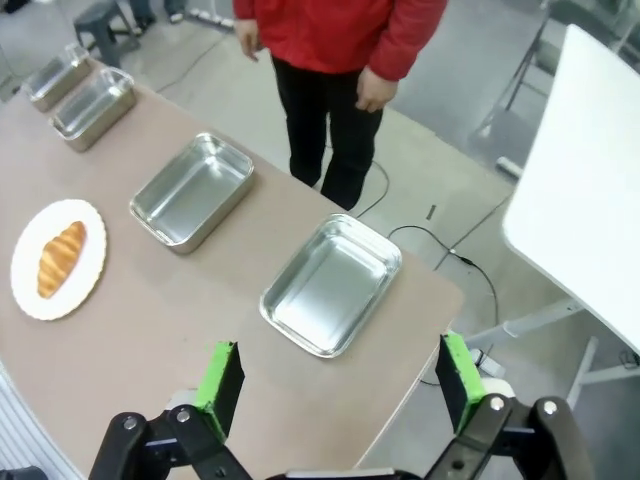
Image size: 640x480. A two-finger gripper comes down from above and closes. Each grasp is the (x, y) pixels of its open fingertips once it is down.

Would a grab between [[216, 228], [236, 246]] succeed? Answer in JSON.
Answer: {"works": false, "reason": "finger_hits_object"}

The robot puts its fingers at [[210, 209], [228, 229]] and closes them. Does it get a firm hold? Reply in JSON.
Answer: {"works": true}

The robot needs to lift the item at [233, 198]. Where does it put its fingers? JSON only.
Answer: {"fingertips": [[196, 220], [217, 244]]}

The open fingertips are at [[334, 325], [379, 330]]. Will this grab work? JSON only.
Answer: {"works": false, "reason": "off_balance"}

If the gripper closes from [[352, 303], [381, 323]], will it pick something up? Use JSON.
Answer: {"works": true}

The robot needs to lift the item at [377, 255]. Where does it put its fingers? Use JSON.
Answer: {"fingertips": [[310, 224], [315, 266]]}

